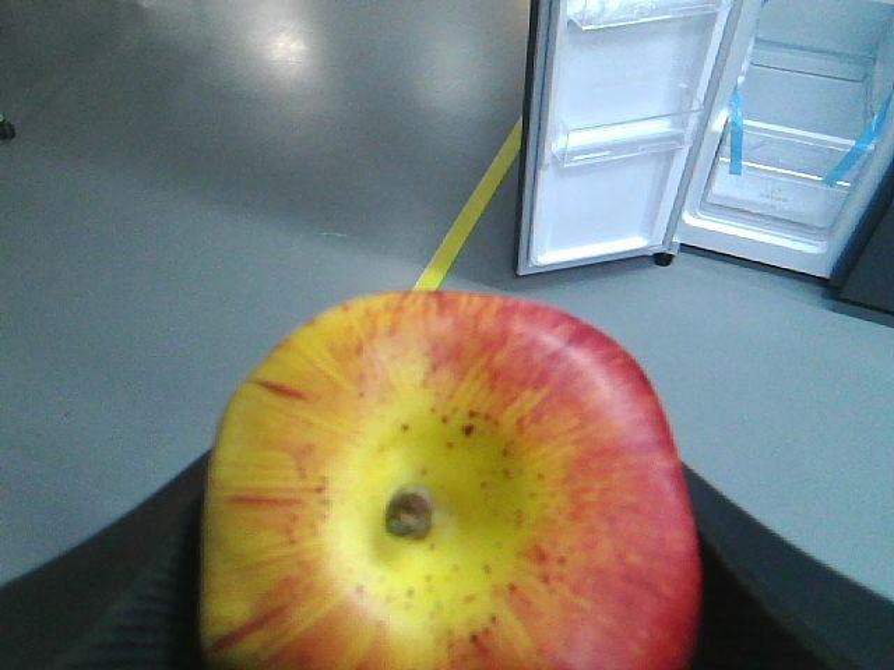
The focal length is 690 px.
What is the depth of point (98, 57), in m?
2.568
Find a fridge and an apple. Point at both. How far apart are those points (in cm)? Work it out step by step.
Fridge: at (724, 126), depth ≈ 151.8 cm
Apple: at (449, 489), depth ≈ 8.9 cm
Gap across the image ≈ 74.8 cm
Depth gap = 151.8 − 8.9 = 142.9 cm
Distance = √(gap across the image² + depth gap²) = √(74.8² + 142.9²) = 161.3 cm
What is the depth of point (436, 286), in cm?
169.1
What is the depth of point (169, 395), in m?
1.507
